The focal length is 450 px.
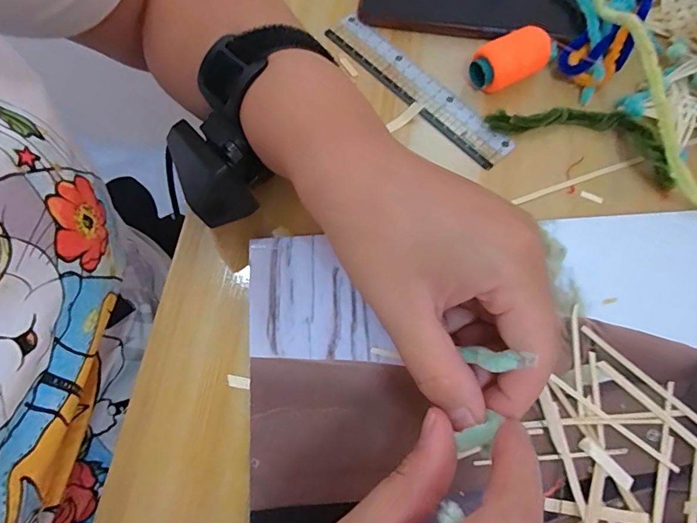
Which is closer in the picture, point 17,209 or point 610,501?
point 17,209

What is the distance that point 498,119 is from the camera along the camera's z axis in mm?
292

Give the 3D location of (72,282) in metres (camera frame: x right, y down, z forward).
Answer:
(-0.122, 0.010, 0.198)

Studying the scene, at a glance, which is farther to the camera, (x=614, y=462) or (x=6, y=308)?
(x=614, y=462)

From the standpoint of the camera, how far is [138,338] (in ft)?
0.927

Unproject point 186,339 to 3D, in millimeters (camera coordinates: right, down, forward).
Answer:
(-91, 44, 252)

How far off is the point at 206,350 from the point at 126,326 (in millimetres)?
68

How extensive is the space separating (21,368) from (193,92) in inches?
7.06

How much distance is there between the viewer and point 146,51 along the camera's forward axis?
277 millimetres

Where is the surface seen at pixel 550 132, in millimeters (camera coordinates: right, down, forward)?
(136, -87, 299)

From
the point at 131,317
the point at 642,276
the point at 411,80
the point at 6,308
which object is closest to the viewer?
the point at 6,308

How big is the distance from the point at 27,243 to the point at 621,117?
335 mm

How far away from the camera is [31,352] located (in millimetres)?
178

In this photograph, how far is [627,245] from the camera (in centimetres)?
26.1

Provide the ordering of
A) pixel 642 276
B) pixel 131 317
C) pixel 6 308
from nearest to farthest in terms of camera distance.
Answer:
pixel 6 308, pixel 642 276, pixel 131 317

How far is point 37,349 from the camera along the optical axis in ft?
0.594

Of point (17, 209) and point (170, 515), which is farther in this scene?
point (170, 515)

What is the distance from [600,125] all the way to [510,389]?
215 mm

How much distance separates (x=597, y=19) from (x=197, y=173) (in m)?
0.284

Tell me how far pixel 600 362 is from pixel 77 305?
0.263 m

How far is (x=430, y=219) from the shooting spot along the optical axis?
0.155 m

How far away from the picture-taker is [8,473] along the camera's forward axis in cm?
17.2

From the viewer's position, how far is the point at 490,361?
0.169 metres
